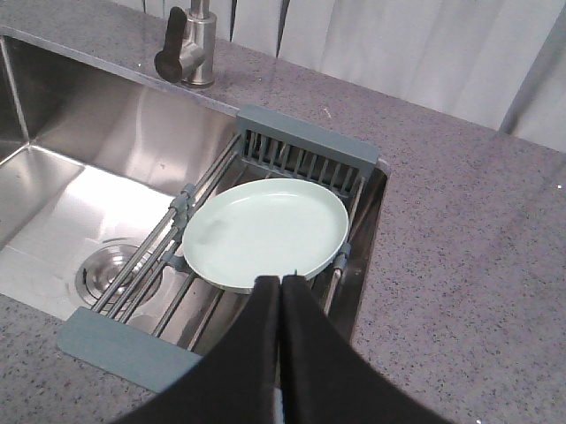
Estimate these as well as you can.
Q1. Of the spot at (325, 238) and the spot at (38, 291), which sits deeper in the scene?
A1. The spot at (38, 291), by depth.

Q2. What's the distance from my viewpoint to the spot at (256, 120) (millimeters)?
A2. The depth is 575 mm.

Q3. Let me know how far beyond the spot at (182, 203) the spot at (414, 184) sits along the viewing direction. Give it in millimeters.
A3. Roughly 79 mm.

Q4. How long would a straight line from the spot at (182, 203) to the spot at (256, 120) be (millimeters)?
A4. roughly 172 mm

